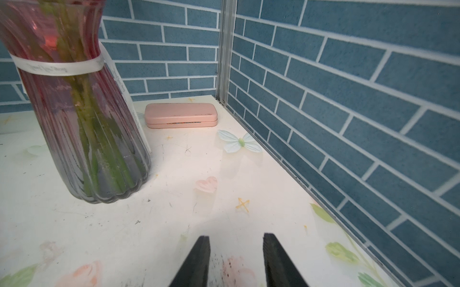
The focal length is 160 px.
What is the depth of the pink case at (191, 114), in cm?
36.2
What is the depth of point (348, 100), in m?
0.249
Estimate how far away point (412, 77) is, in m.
0.184
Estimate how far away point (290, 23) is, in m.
0.314
